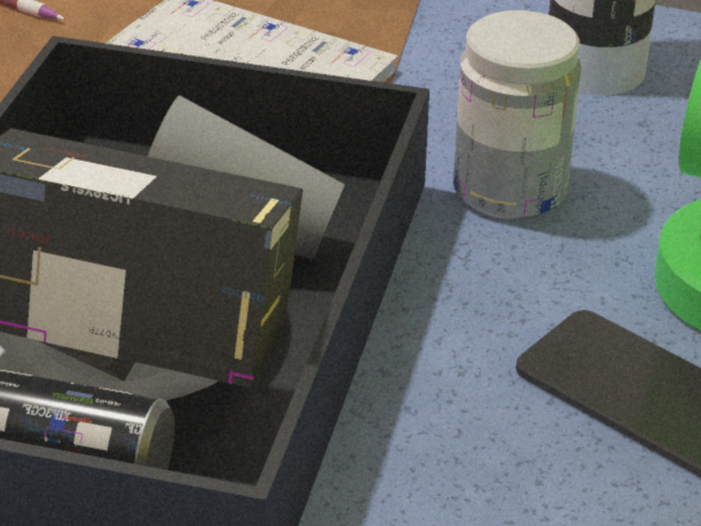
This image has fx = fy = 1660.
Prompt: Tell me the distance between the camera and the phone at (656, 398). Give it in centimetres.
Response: 94.4 centimeters

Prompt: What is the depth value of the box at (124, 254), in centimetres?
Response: 85.7 centimeters

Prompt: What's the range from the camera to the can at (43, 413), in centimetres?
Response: 85.8 centimeters

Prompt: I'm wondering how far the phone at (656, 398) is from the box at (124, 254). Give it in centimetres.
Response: 31.4 centimeters

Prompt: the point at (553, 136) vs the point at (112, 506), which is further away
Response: The point at (553, 136)

